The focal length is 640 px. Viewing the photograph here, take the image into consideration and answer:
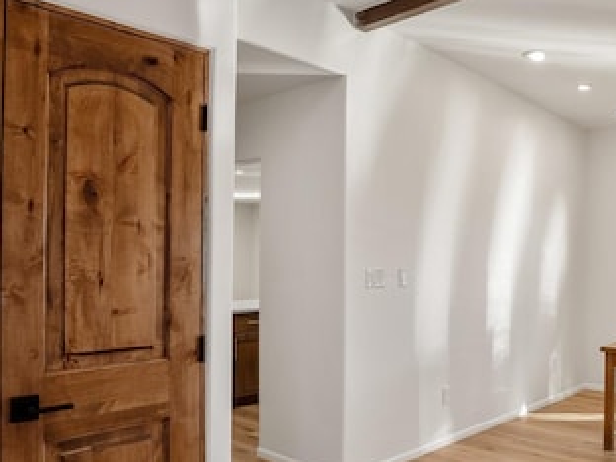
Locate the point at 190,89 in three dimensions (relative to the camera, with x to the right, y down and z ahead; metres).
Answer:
(-0.39, -0.48, 2.31)

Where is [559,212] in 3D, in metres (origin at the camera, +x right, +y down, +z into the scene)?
(2.48, -0.18, 6.06)

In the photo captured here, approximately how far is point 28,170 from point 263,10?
195 cm

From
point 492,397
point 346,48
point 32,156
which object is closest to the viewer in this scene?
point 32,156

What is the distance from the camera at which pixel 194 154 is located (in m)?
2.31

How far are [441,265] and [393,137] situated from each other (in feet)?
3.32

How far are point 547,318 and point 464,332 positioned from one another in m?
1.52

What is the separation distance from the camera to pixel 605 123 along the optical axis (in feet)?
20.7

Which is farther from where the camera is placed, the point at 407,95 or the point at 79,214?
the point at 407,95

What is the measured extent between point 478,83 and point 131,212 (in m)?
3.58

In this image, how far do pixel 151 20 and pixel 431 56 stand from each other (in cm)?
278

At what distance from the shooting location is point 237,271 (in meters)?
7.84

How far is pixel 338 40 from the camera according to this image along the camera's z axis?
3.89 metres

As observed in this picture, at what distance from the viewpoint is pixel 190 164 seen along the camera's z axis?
90.7 inches

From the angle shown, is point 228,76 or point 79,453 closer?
point 79,453

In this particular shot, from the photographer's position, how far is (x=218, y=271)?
2.36 meters

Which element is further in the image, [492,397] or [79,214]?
[492,397]

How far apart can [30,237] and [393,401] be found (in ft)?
9.32

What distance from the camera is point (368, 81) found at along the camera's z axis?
408 centimetres

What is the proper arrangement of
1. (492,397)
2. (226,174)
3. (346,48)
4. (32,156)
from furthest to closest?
(492,397)
(346,48)
(226,174)
(32,156)

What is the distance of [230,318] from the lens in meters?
2.43

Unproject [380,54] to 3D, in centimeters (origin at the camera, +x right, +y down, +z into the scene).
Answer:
(48, -113, 416)

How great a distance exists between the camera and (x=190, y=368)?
229 cm
